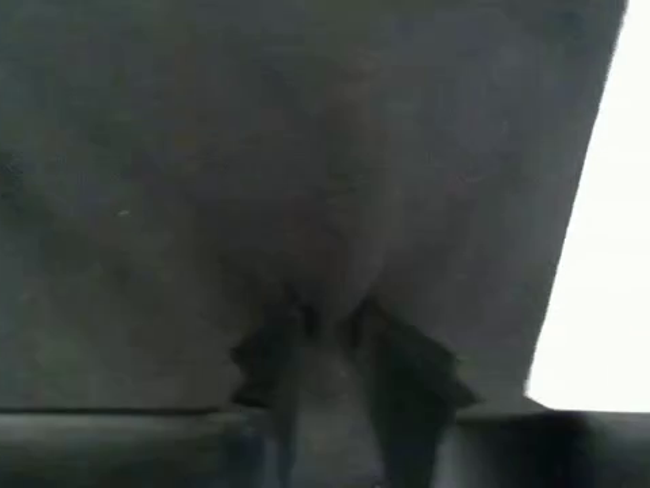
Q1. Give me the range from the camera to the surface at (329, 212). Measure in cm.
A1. 10.7cm

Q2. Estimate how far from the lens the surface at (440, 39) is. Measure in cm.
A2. 9.9cm

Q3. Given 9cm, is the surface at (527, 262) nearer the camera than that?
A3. No

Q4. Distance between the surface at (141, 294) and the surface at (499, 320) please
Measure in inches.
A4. 3.8in

